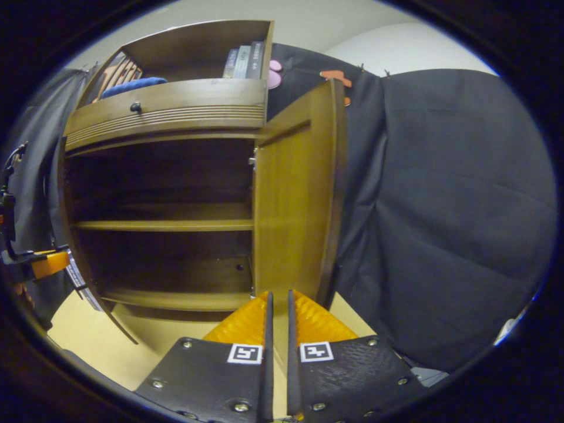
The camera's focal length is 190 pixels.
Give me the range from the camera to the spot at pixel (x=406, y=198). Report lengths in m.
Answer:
0.74 m.
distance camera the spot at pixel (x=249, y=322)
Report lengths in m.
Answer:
0.09 m.
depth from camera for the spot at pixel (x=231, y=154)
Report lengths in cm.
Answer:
58 cm.
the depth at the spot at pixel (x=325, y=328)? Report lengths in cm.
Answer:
9 cm.
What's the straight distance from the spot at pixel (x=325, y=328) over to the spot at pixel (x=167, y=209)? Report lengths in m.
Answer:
0.53 m.
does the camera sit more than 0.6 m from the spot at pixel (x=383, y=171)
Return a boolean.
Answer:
True
